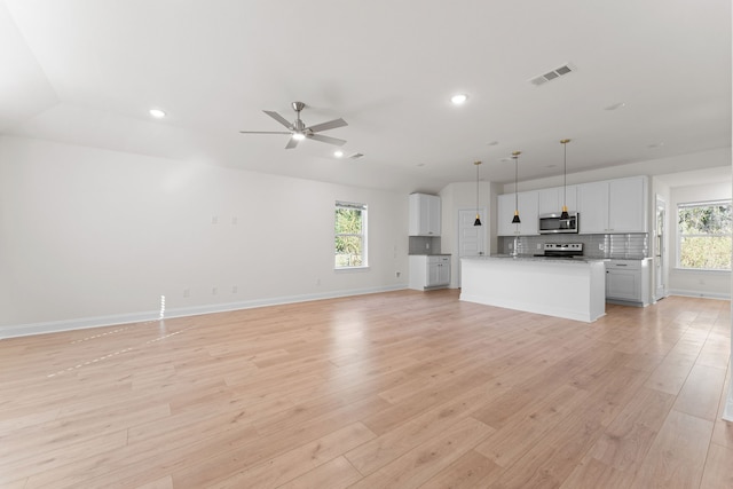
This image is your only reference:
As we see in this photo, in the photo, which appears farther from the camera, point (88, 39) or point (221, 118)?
point (221, 118)

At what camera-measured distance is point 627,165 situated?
6031 millimetres

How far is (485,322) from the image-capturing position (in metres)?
4.53

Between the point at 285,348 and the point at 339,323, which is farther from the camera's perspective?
the point at 339,323

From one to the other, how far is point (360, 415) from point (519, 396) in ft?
4.16

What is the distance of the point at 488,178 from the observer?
24.2 feet

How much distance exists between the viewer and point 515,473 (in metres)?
1.54

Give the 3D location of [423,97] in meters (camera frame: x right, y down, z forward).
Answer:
(0.65, -1.68, 3.39)

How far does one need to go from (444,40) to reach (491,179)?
5.66m

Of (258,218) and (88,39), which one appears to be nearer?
(88,39)

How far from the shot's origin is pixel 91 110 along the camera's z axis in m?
3.71

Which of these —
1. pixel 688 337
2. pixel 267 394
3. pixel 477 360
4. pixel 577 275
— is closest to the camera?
pixel 267 394

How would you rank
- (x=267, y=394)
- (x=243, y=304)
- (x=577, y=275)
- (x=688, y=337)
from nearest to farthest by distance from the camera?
(x=267, y=394)
(x=688, y=337)
(x=577, y=275)
(x=243, y=304)

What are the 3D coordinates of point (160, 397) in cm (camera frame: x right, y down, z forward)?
(-163, 122, 236)

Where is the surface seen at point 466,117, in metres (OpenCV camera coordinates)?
(1.33, -1.69, 3.93)

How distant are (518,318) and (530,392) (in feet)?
8.28

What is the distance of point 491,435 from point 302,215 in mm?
5405

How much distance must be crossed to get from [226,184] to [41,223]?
8.21 ft

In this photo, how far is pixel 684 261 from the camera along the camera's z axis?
7.04 meters

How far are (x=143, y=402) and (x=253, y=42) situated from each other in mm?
3001

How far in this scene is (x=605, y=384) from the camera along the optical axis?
2.54 meters

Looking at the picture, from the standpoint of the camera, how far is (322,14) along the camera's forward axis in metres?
2.15

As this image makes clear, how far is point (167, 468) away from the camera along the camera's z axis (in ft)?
5.24
